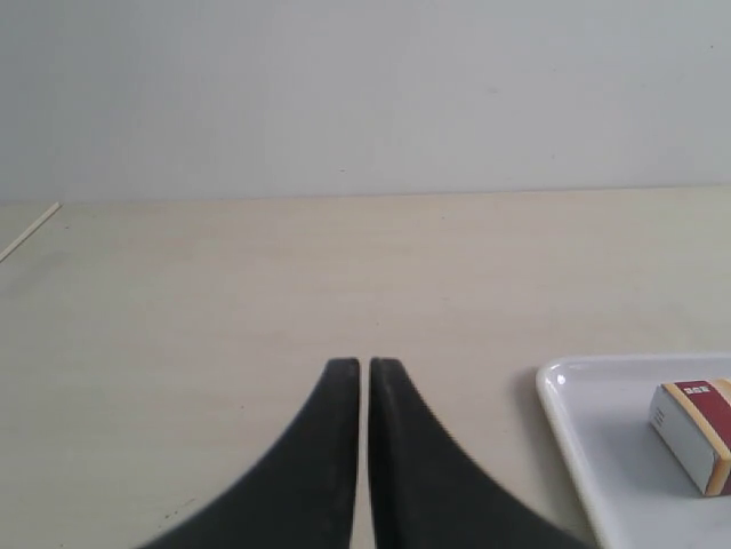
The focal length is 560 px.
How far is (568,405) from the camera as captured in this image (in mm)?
378

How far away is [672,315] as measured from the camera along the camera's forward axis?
0.463 meters

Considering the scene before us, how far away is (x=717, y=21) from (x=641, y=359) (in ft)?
1.332

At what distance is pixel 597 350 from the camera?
42.9cm

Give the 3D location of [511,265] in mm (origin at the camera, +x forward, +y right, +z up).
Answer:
(542, 142, -16)

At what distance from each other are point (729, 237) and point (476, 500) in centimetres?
62.3

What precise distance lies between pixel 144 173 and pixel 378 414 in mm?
657

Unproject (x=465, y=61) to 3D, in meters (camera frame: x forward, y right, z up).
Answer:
(0.612, 0.111, 0.204)

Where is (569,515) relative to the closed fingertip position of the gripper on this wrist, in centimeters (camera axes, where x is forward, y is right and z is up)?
(18.9, 11.0, -11.3)

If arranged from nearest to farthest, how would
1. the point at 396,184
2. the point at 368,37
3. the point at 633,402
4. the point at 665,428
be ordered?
the point at 665,428
the point at 633,402
the point at 368,37
the point at 396,184

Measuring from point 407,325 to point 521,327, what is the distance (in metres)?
0.092

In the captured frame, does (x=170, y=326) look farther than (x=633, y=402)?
Yes

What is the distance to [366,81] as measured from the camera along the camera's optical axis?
62.4 cm

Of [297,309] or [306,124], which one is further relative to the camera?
[306,124]

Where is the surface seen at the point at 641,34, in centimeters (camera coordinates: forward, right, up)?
(60.0, 29.3, 22.6)

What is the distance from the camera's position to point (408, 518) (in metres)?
0.064

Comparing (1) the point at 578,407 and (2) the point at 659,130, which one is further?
(2) the point at 659,130

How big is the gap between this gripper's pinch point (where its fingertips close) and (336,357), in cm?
31.7

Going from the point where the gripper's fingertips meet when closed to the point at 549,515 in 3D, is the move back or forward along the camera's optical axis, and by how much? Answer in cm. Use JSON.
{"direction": "forward", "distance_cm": 19.0}

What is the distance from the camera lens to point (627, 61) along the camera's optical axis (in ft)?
2.015

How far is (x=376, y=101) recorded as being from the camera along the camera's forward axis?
25.01 inches

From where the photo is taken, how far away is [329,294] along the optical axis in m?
0.508

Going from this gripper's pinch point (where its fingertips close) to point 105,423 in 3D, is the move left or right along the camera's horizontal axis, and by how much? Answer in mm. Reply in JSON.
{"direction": "left", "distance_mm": 174}

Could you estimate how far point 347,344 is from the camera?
0.445 m

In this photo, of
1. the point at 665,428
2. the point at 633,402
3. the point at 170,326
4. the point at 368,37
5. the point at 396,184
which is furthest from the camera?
the point at 396,184

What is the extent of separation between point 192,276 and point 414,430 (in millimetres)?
491

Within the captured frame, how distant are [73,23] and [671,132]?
668mm
